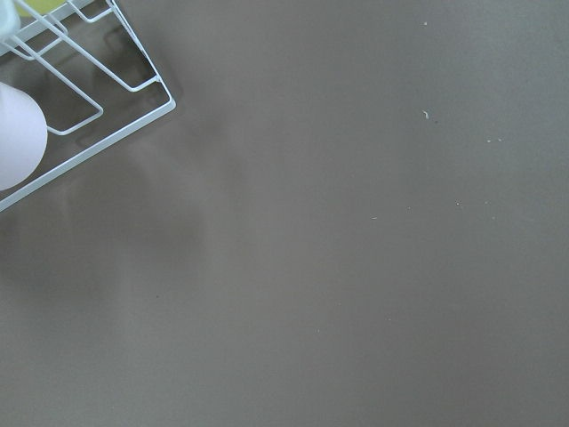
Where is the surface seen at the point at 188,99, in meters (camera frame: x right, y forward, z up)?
(-0.089, 0.382, 0.108)

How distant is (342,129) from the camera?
380 mm

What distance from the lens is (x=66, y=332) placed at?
0.361 m

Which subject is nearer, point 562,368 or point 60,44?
point 562,368

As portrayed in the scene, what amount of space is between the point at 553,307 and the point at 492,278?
0.059 metres

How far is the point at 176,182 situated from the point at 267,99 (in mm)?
113

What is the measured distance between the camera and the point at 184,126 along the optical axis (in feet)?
1.246

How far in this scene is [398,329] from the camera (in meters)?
0.362

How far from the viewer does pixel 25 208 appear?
1.220 feet

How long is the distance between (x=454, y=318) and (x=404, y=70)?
0.229 metres

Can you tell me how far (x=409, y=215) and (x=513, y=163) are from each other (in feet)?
0.355

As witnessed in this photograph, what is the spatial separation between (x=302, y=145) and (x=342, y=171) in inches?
1.71

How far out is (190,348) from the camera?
0.360 m

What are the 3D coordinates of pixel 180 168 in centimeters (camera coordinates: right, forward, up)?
(-9.5, 37.6, 4.3)

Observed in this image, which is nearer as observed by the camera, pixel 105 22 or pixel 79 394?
pixel 79 394

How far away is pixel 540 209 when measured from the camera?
14.71 inches

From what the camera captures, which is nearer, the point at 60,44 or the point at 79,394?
the point at 79,394

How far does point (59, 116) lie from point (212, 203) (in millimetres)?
163

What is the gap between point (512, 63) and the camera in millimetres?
387

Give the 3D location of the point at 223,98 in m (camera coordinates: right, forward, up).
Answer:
(-0.057, 0.383, 0.109)

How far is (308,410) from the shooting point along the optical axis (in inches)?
13.98
